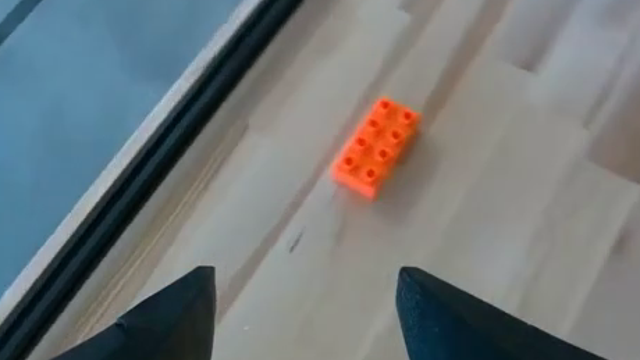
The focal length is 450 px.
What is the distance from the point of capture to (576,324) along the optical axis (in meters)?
0.278

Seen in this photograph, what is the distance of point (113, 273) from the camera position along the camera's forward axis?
0.972 feet

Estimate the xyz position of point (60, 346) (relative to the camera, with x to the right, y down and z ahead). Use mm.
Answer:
(-174, 112, 278)

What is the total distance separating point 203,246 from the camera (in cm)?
30.2

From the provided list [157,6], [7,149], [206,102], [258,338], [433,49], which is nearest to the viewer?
[258,338]

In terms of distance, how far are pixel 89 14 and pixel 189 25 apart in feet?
1.206

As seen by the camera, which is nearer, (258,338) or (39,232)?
(258,338)

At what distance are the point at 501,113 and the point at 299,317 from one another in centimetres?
20.0

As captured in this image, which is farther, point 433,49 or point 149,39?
point 149,39

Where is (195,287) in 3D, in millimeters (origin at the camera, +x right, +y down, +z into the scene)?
(-25, 21, 87)

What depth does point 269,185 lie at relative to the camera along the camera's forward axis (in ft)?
1.041

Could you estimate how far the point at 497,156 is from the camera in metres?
0.321

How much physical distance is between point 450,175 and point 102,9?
1561 millimetres

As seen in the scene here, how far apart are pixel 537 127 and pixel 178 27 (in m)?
1.366

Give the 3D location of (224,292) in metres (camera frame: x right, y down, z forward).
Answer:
(-0.063, 0.074, 0.289)

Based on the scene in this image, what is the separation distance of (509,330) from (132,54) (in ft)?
5.103

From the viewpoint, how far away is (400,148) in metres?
0.305

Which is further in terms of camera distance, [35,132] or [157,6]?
[157,6]

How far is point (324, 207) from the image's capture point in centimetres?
31.0

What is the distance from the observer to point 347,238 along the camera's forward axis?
0.989 feet

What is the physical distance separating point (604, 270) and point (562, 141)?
8.9cm

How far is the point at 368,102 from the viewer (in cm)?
34.0

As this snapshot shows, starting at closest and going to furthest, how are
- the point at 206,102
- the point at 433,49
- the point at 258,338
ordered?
the point at 258,338
the point at 206,102
the point at 433,49
